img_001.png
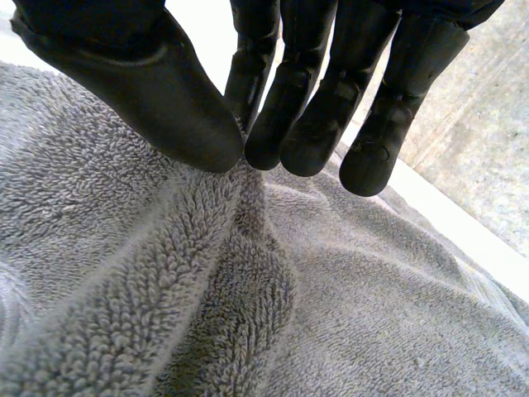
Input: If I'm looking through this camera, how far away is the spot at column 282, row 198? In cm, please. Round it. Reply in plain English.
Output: Roughly 28cm from the viewpoint.
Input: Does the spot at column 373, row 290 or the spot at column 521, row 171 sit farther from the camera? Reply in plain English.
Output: The spot at column 521, row 171, I'd say.
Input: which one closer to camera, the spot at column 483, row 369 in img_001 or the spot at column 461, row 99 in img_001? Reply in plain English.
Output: The spot at column 483, row 369 in img_001.
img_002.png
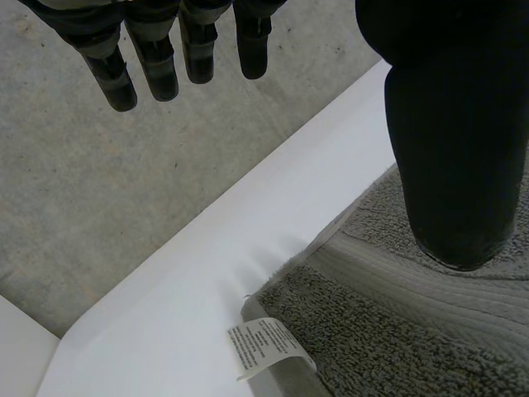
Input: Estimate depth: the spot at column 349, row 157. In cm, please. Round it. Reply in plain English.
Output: Estimated at 39cm.
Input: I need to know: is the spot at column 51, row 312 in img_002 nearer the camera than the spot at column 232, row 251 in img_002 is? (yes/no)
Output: No.
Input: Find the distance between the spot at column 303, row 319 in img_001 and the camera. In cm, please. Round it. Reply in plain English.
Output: Close to 19cm.
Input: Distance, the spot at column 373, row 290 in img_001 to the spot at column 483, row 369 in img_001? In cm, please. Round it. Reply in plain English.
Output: The distance is about 9cm.
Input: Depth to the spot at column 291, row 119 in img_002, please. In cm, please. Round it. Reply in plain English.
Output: Roughly 67cm from the viewpoint.
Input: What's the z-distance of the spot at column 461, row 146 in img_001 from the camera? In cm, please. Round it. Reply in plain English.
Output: The camera is 61cm from the spot at column 461, row 146 in img_001.
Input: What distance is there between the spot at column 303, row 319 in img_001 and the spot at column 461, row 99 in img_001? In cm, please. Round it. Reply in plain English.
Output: Somewhere around 60cm.
